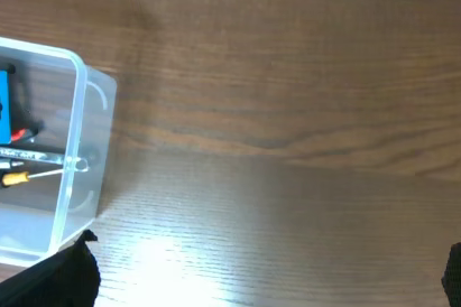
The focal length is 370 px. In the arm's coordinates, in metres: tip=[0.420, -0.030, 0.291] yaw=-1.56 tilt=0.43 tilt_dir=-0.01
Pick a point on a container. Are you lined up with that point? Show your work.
Container: pixel (8, 225)
Where the gripper would land: (266, 172)
Gap right in the picture: about -0.286 m
Gap up in the picture: about -0.063 m
Picture right, in the arm's axes = (cos(yaw), sin(yaw)) = (cos(-1.56), sin(-1.56)) = (0.011, -1.000)
Picture up, in the arm's axes = (-sin(yaw), cos(yaw)) = (1.000, 0.011)
Move = gap right * picture right + gap up * picture up = -0.286 * (0.011, -1.000) + (-0.063) * (1.000, 0.011) = (-0.066, 0.285) m
Target = tip + move = (0.420, -0.030) + (-0.066, 0.285) = (0.354, 0.255) m
Distance to move = sqrt((-0.066)^2 + 0.285^2) = 0.293 m
Lined up (within 0.02 m)? 0.293 >= 0.02, so no
